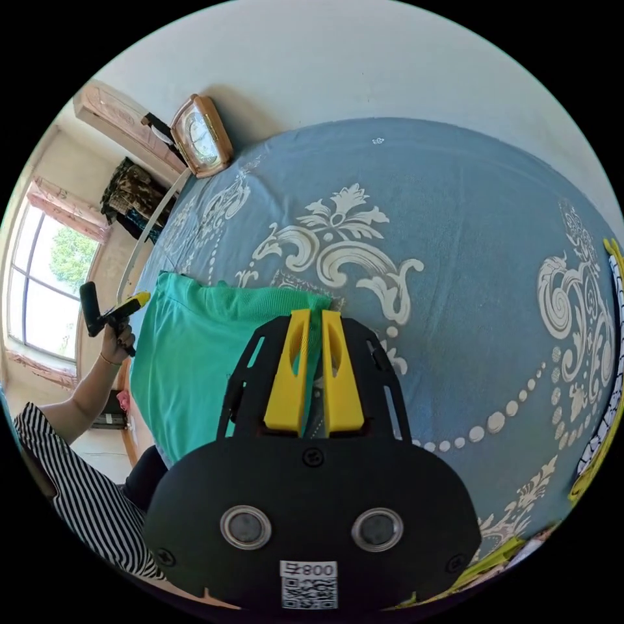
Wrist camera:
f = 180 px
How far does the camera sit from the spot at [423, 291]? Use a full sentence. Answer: The camera is separated from the spot at [423, 291] by 0.173 m.
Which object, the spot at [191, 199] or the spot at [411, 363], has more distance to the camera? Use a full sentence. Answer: Of the spot at [191, 199] and the spot at [411, 363], the one farther from the camera is the spot at [191, 199].
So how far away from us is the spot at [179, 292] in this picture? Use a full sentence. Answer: The distance between the camera and the spot at [179, 292] comes out to 0.365 m.
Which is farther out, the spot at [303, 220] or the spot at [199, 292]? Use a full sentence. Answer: Between the spot at [303, 220] and the spot at [199, 292], the object deeper in the scene is the spot at [199, 292].
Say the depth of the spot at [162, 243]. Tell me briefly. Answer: The depth of the spot at [162, 243] is 0.674 m.
